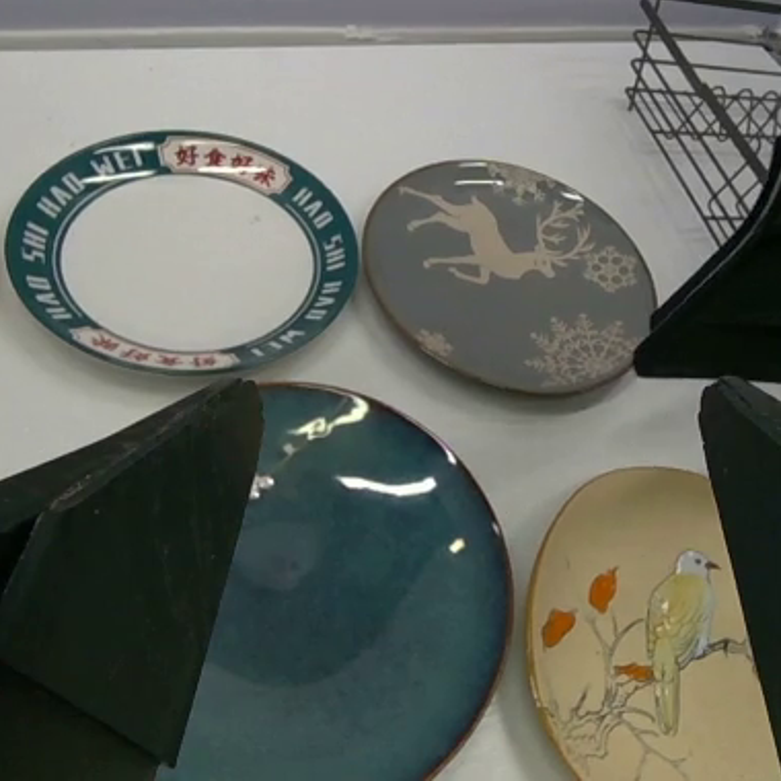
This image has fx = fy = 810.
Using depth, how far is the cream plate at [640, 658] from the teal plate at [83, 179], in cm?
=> 43.6
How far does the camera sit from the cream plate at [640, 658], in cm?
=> 42.3
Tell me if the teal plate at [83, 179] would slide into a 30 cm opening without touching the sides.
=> yes
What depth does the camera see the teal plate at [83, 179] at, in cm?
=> 50.2
